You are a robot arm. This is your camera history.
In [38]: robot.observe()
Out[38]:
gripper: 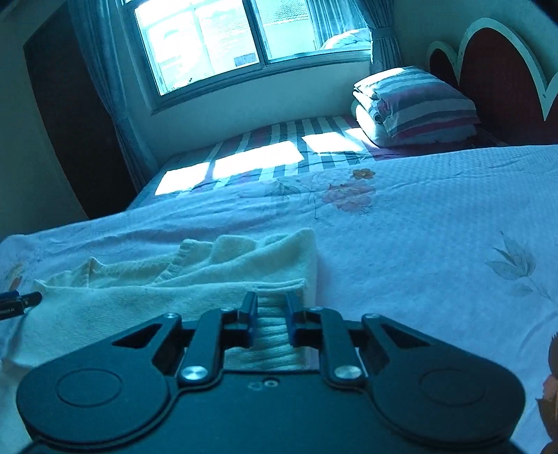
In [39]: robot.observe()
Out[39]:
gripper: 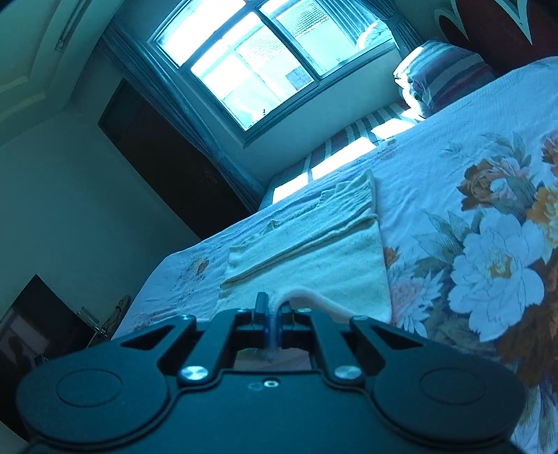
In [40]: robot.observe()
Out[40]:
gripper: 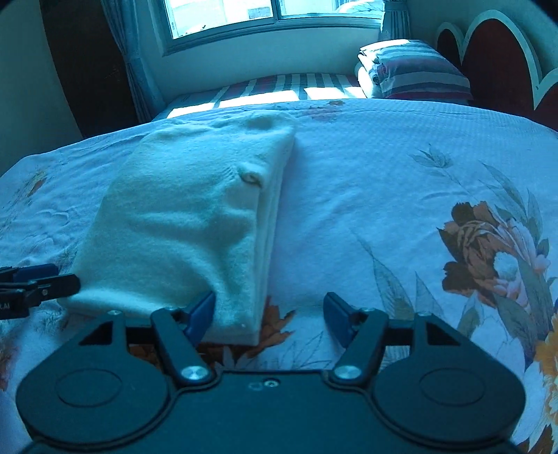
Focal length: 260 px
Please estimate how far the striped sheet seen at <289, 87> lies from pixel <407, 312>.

approximately 156.7 centimetres

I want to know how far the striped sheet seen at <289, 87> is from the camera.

approximately 138.5 centimetres

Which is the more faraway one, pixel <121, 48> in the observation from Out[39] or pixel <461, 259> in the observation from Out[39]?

pixel <121, 48> in the observation from Out[39]

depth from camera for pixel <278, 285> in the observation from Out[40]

approximately 17.2 centimetres

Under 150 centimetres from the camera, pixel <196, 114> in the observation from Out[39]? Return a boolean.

false

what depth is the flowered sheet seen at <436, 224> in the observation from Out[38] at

approximately 20.0 centimetres

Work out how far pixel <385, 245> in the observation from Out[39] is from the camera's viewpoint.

approximately 34.4 centimetres

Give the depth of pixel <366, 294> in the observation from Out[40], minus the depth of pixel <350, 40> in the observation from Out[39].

-137.6 centimetres

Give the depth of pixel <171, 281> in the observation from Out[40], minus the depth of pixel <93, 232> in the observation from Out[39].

-196.8 centimetres

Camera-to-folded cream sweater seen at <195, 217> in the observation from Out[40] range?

approximately 18.5 centimetres

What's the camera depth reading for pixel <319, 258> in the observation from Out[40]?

approximately 18.2 centimetres

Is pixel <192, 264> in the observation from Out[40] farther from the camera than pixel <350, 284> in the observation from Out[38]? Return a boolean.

false

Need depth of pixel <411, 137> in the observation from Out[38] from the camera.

approximately 91.6 centimetres

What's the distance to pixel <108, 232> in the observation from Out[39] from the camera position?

approximately 223.3 centimetres

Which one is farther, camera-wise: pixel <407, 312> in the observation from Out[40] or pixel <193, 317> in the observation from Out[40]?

pixel <407, 312> in the observation from Out[40]

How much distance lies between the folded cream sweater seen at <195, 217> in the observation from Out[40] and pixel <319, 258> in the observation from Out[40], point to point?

approximately 9.4 centimetres

